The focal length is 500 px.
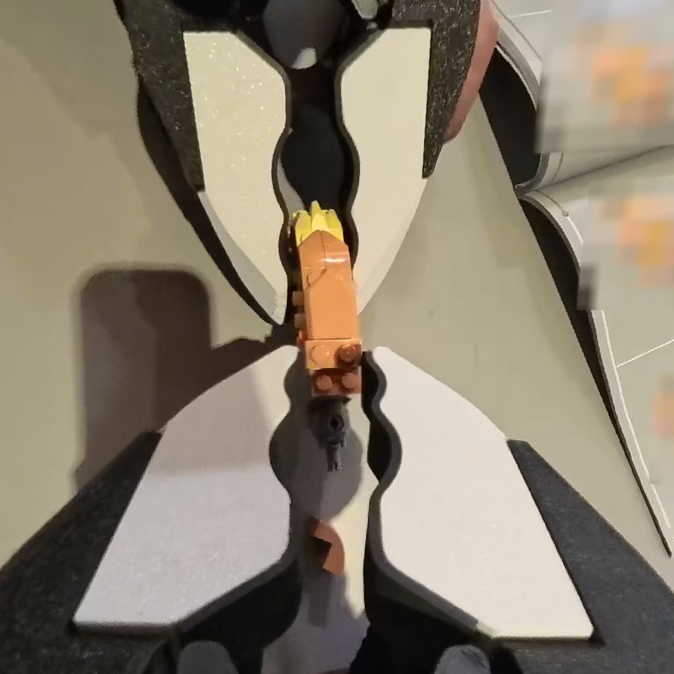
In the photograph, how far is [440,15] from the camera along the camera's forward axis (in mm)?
150

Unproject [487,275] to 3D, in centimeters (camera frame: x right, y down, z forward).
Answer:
(7.0, -2.6, 24.0)

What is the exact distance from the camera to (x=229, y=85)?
0.487ft

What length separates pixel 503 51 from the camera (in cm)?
23.6

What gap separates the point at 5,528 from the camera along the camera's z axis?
175 millimetres

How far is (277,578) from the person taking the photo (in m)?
0.07

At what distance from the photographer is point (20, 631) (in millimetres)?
58

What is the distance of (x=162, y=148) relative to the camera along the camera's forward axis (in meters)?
0.22

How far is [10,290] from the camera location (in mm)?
192

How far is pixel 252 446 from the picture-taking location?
90mm
